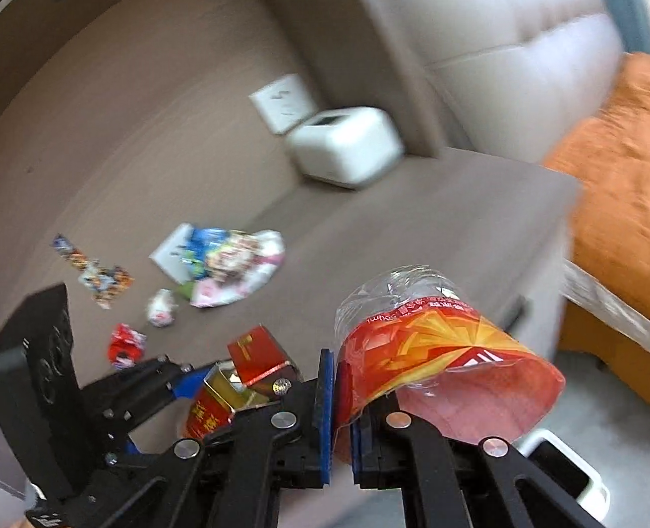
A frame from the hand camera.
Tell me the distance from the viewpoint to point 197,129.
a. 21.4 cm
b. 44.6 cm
b
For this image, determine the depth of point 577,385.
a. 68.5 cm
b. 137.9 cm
a
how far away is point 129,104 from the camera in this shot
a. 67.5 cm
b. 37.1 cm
b
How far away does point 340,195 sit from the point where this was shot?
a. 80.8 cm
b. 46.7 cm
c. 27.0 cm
b
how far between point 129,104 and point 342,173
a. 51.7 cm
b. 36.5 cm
b
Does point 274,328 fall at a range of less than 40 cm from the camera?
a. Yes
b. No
a
